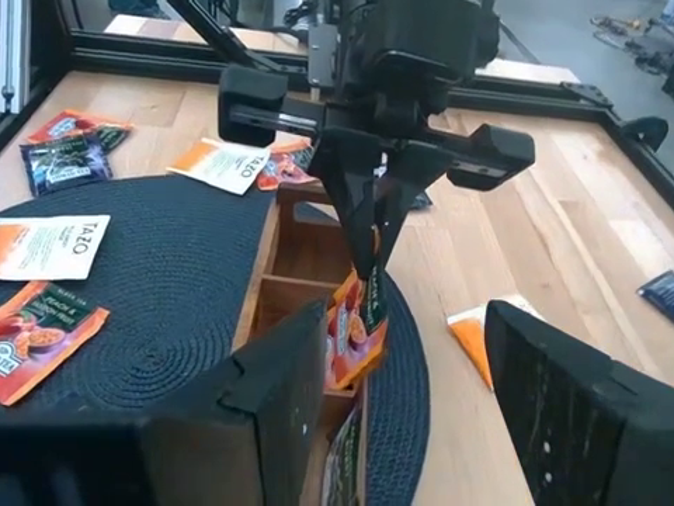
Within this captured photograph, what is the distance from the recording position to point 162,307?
33.7 cm

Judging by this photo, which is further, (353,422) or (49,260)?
(49,260)

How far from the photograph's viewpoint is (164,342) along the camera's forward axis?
0.32 meters

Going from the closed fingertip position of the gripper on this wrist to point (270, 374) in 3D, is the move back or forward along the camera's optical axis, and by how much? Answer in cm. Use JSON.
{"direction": "back", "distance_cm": 3.9}

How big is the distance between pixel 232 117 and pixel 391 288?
189 millimetres

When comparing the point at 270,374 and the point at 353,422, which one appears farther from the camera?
the point at 353,422

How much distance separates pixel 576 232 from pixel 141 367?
1.359 feet

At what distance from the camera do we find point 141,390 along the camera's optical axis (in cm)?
29.2

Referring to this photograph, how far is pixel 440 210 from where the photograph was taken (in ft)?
1.49

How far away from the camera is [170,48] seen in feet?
1.93

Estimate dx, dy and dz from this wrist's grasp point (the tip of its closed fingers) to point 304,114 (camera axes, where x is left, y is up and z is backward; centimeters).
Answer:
(3.6, 9.5, -14.8)

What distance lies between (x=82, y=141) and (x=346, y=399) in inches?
14.75

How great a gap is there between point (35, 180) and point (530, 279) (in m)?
0.45

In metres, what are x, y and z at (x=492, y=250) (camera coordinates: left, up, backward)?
(-0.147, 0.002, -0.421)

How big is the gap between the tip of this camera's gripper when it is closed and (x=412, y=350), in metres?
0.23

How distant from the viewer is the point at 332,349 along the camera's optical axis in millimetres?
272

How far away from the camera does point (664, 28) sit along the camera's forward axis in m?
3.43

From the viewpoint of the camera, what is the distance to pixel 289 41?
670 mm

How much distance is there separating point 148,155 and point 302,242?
0.20m

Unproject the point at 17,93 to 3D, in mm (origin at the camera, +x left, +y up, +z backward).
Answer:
(327, 164, -486)

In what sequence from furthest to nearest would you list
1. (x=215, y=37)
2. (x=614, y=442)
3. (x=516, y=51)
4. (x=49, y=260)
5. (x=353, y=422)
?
(x=516, y=51), (x=215, y=37), (x=49, y=260), (x=353, y=422), (x=614, y=442)

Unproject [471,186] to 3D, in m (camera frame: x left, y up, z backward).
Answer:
(-0.093, 0.046, -0.310)

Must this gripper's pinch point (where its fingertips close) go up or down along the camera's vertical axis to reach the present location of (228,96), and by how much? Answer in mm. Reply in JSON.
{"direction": "up", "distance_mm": 95}

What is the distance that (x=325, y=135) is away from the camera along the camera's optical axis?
0.24 m

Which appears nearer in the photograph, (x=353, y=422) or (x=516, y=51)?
(x=353, y=422)

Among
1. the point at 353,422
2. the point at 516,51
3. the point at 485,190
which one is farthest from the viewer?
the point at 516,51

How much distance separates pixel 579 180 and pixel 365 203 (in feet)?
1.29
